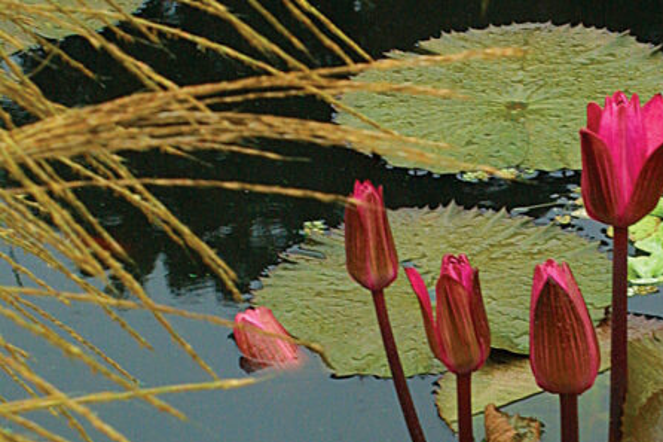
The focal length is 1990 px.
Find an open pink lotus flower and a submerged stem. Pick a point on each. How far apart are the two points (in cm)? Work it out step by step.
Open pink lotus flower: at (625, 158), depth ~ 153.1 cm
Submerged stem: at (400, 380), depth ~ 166.7 cm
Difference across the image ~ 24.6 cm
Depth difference = 166.7 - 153.1 = 13.6 cm
Total distance = sqrt(difference across the image**2 + depth difference**2) = sqrt(24.6**2 + 13.6**2) = 28.1 cm
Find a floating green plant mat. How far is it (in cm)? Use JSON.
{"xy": [521, 93], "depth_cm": 220.8}
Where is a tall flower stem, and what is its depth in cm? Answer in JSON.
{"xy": [617, 340], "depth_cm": 160.4}
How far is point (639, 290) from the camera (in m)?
1.888
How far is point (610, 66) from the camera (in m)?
2.273
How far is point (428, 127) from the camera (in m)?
2.176
